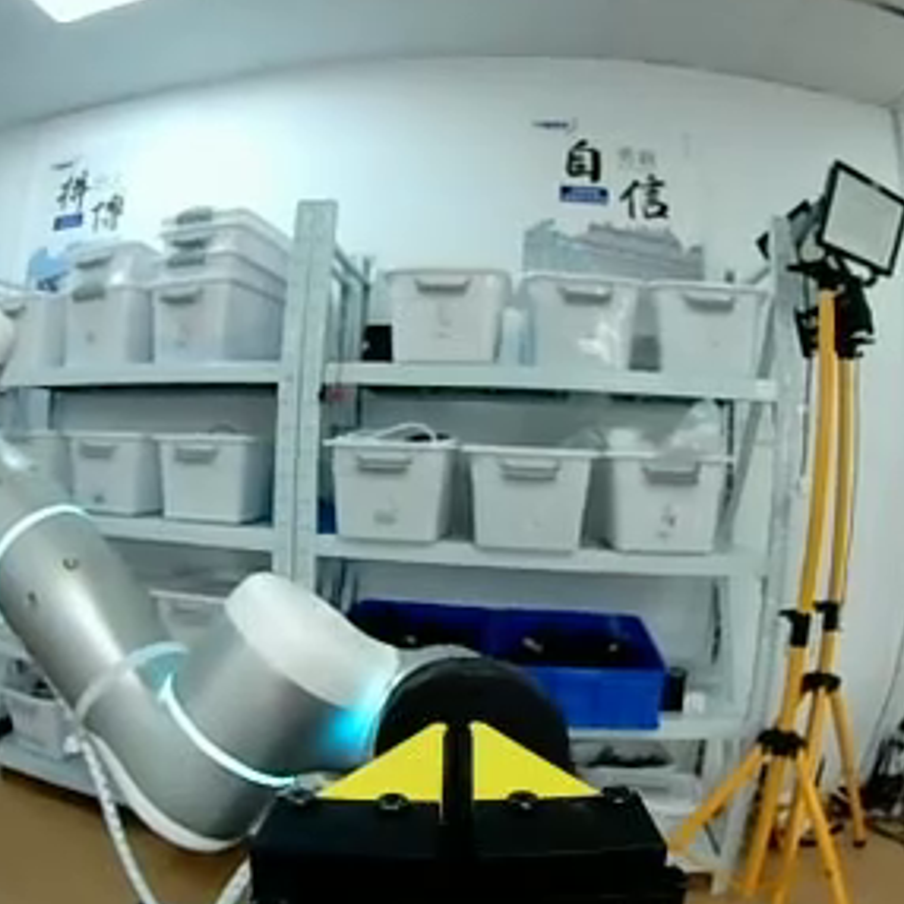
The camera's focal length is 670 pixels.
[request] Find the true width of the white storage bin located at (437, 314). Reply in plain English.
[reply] The real-world width of the white storage bin located at (437, 314) is close to 25.5 cm.
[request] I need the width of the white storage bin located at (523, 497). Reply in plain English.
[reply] The real width of the white storage bin located at (523, 497) is roughly 25.1 cm.
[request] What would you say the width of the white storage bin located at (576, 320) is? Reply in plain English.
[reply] The breadth of the white storage bin located at (576, 320) is about 25.3 cm.
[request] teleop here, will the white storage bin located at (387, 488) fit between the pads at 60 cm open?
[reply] Yep.
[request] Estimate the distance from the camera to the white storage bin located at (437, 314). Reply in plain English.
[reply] The white storage bin located at (437, 314) lies at roughly 153.8 cm from the camera.
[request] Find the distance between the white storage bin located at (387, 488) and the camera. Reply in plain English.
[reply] The camera is separated from the white storage bin located at (387, 488) by 150.4 cm.
